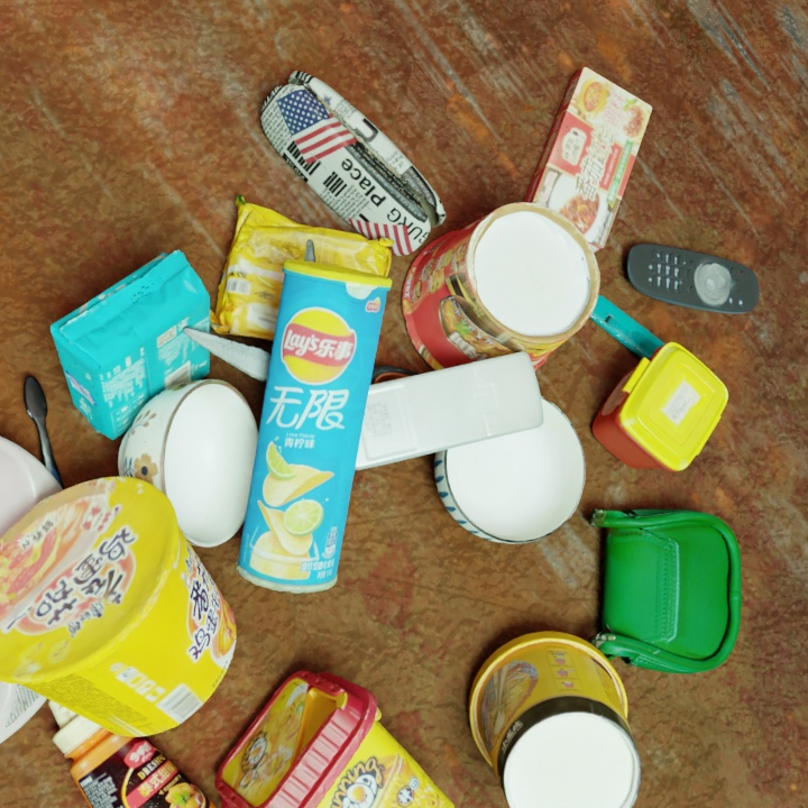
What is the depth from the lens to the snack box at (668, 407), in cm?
84.6
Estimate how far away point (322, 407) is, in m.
0.65
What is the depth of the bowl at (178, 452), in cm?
70.6
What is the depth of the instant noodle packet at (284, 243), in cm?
77.8
